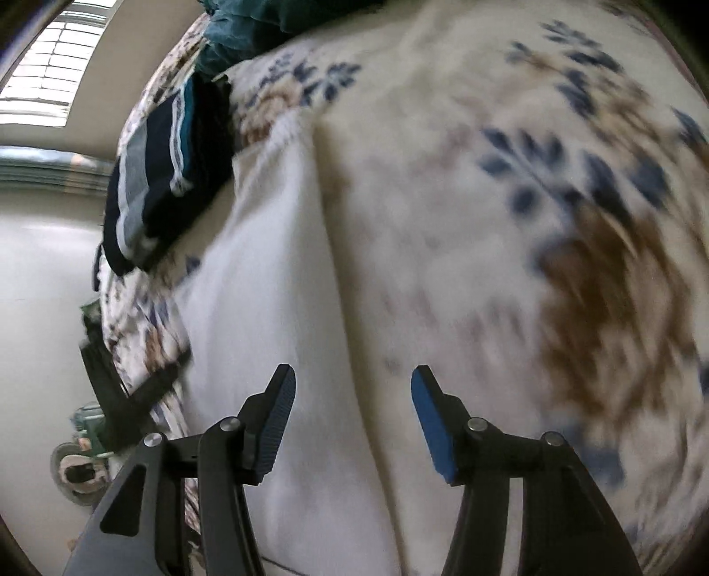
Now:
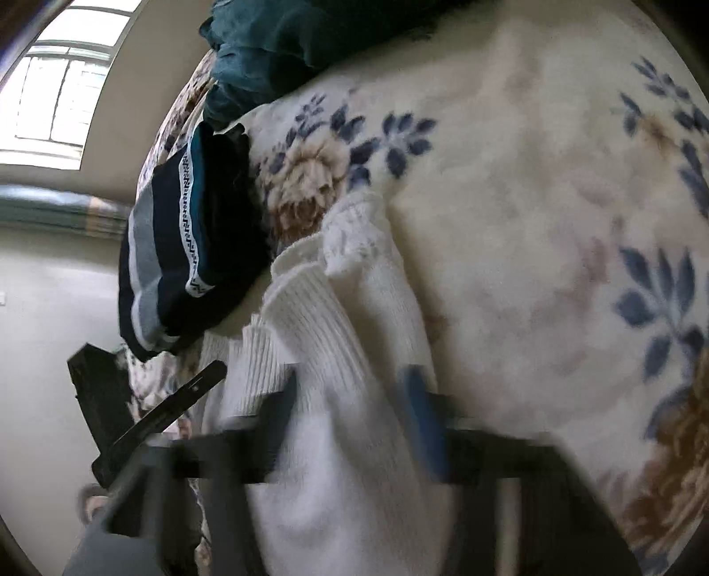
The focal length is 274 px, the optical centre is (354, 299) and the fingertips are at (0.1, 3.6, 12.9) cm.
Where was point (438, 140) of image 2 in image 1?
[360, 77]
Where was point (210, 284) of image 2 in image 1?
[192, 182]
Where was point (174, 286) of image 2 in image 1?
[159, 191]
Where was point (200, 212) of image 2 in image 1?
[188, 133]
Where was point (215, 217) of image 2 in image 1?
[200, 134]
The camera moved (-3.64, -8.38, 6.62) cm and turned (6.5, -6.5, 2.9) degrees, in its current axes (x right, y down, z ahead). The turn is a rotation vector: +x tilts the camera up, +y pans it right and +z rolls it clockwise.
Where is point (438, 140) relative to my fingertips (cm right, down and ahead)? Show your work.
Match in image 1: (360, 77)
Lens distortion: too large to triangulate
Depth by eye ≈ 15.5 cm
Right of the camera ≈ 5.6 cm
Down from the camera ≈ -10.7 cm
Offset = (right, down, depth) - fingertips = (5.6, -10.7, 15.5) - (0.1, 3.6, 12.9) = (5.5, -14.3, 2.6) cm
If I closed now, would that point be between the fingertips? no
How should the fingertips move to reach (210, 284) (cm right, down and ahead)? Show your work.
Match in image 1: (192, 182)
Lens distortion: too large to triangulate
Depth by eye ≈ 22.9 cm
Right of the camera ≈ -13.4 cm
Down from the camera ≈ -1.4 cm
Offset = (right, down, depth) - fingertips = (-13.4, -1.4, 22.9) - (0.1, 3.6, 12.9) = (-13.5, -5.0, 10.0) cm
If I closed now, would that point be between the fingertips? no
